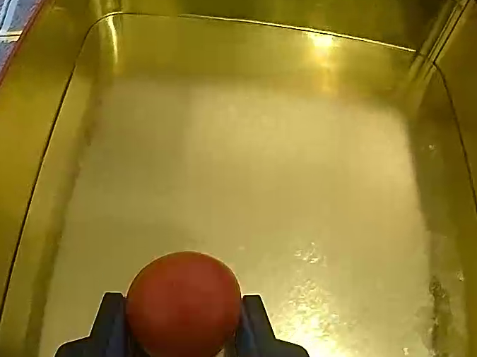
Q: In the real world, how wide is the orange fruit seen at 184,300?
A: 3.1 cm
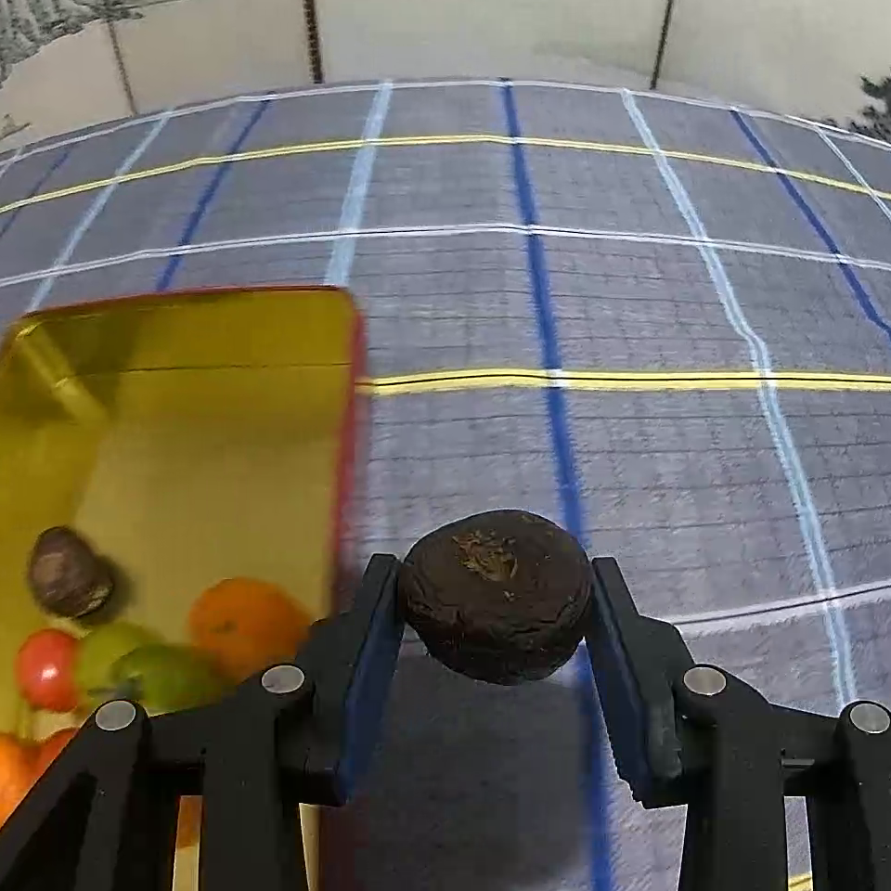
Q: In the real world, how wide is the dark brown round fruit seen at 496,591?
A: 3.5 cm
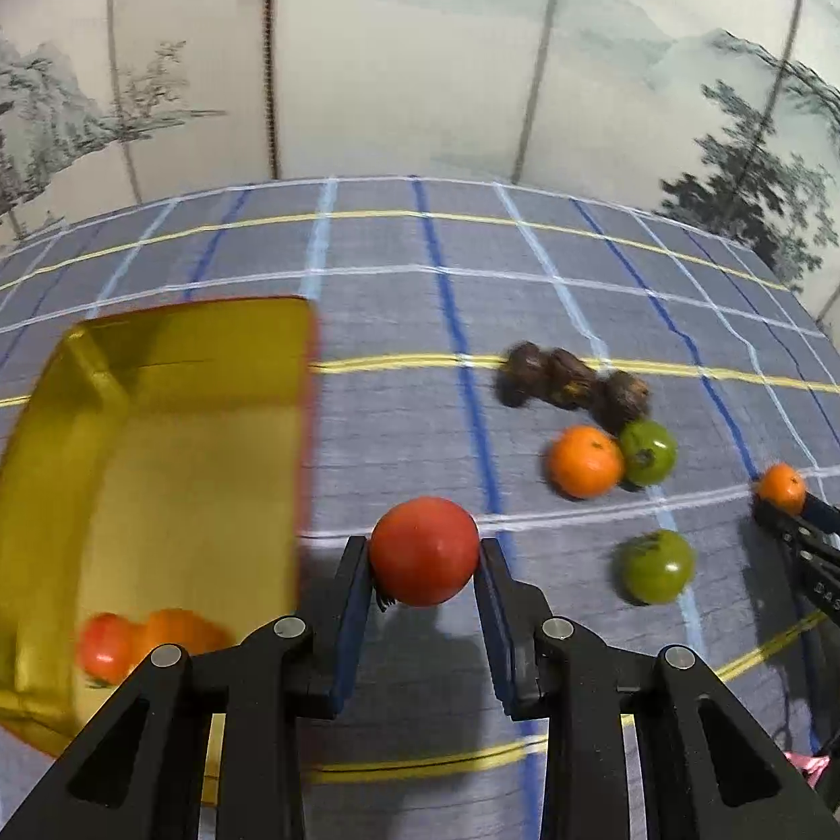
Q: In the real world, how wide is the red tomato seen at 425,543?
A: 3.0 cm
